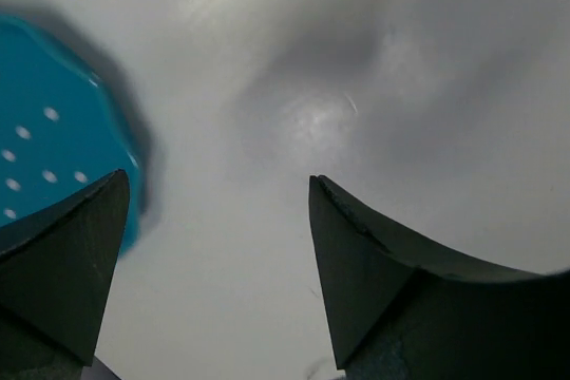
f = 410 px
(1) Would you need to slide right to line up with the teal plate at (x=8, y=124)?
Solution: Nope.
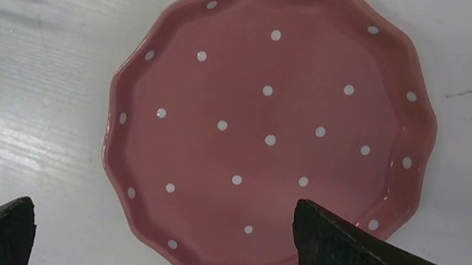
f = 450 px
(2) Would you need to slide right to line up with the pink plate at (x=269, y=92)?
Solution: Yep.
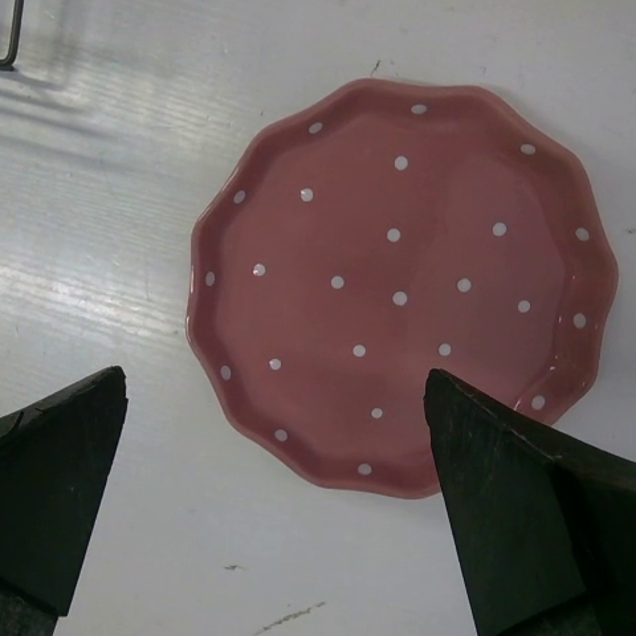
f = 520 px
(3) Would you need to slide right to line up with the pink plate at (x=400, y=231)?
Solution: Yep.
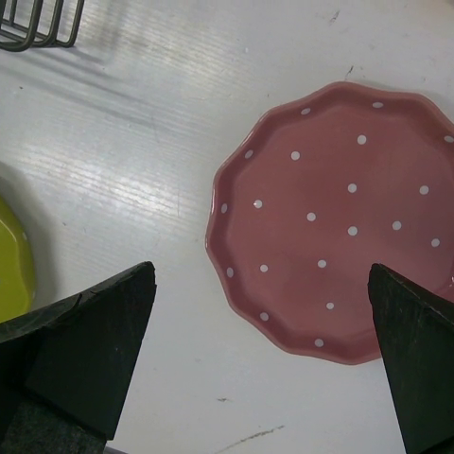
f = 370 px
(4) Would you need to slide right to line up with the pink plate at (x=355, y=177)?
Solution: Yep.
